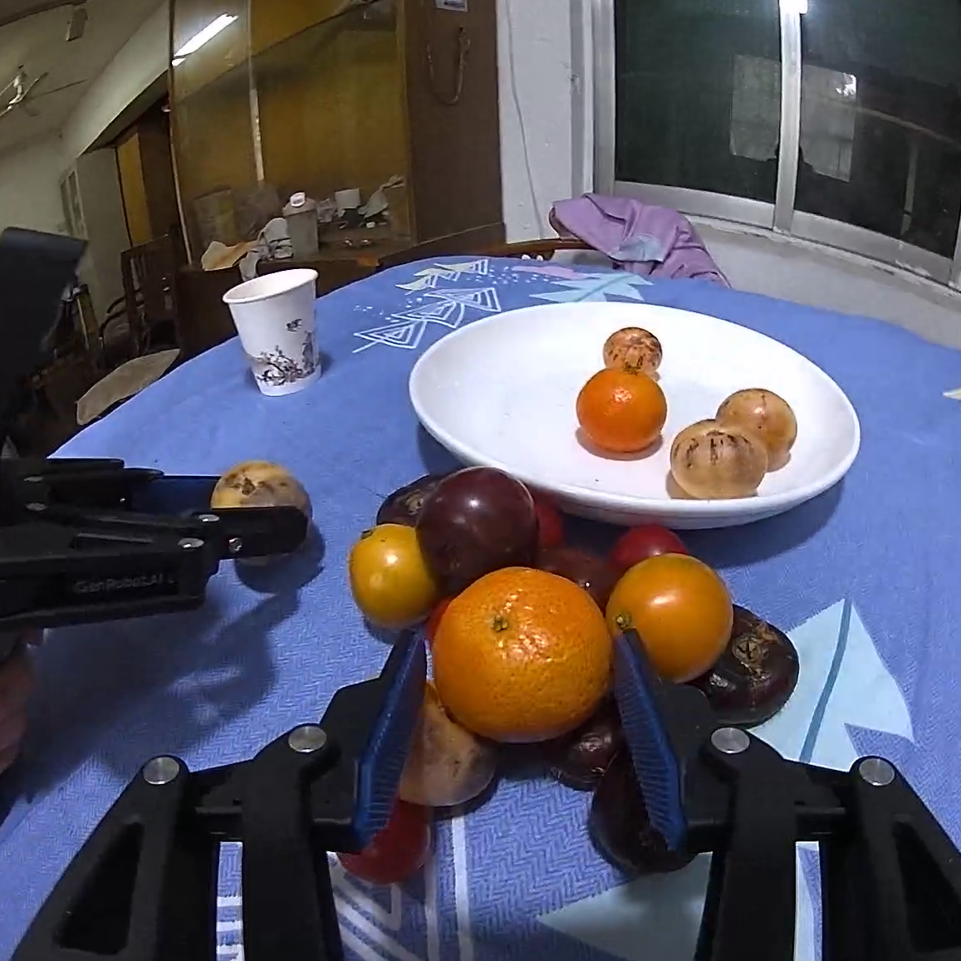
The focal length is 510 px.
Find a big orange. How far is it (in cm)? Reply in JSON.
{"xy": [520, 653], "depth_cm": 11.5}
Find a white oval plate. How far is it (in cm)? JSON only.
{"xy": [497, 387], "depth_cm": 31.8}
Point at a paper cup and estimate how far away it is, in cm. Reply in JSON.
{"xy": [271, 308], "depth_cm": 30.3}
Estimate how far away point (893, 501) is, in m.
0.24
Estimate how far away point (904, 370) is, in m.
0.37
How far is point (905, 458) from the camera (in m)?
0.27
